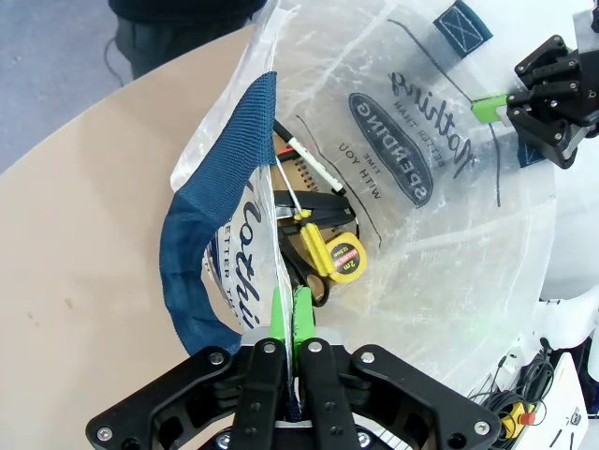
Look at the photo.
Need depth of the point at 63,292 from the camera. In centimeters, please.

Approximately 32.0 cm

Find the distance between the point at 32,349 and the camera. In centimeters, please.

Approximately 29.0 cm

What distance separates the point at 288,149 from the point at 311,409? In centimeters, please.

Approximately 33.0 cm

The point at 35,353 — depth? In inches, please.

Approximately 11.4 in

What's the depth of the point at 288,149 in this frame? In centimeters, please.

Approximately 38.1 cm

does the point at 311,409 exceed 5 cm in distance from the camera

Yes

